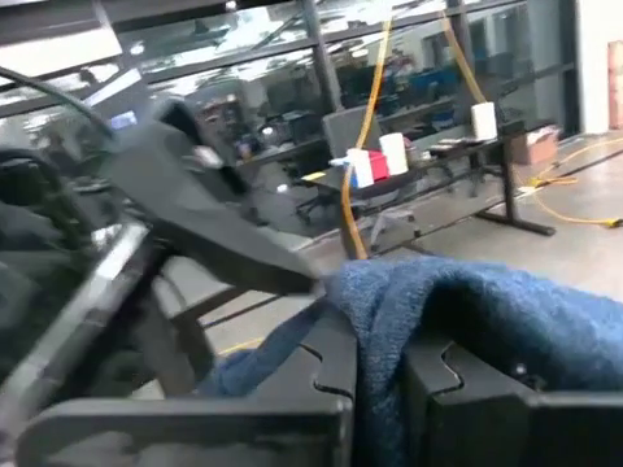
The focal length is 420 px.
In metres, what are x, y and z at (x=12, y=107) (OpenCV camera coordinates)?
(-1.917, -0.811, 2.747)

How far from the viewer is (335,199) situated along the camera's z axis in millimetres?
2416

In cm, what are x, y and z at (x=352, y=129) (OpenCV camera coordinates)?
(28.7, -72.6, 291.2)

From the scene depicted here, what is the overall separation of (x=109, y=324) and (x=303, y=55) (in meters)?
3.705

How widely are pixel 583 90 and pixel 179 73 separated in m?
3.987

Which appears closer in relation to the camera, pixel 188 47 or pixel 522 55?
pixel 188 47

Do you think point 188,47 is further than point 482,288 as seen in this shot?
Yes

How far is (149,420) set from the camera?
35 mm

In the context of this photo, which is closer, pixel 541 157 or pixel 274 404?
pixel 274 404

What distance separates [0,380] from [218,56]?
11.688ft

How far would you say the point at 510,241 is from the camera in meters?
2.863

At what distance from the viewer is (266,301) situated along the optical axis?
2.919 meters

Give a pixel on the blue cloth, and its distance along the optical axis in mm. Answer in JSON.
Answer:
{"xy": [374, 318], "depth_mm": 80}

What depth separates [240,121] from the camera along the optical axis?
3492 mm

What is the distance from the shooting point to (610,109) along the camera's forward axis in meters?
4.302

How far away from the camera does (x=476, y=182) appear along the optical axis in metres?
3.907

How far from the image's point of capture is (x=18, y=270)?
0.145 meters

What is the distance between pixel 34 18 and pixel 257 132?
5.308ft
